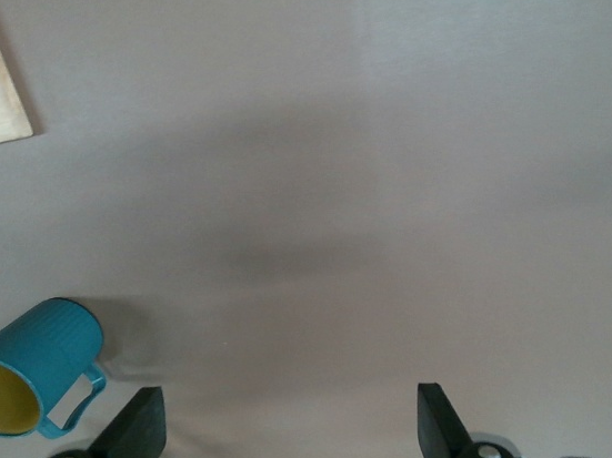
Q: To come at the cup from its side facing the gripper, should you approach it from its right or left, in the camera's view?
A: Right
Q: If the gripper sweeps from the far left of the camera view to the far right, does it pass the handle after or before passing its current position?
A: Before
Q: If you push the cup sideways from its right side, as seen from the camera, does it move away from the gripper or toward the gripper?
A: Away from the gripper
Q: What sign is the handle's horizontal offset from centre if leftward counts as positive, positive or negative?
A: Positive
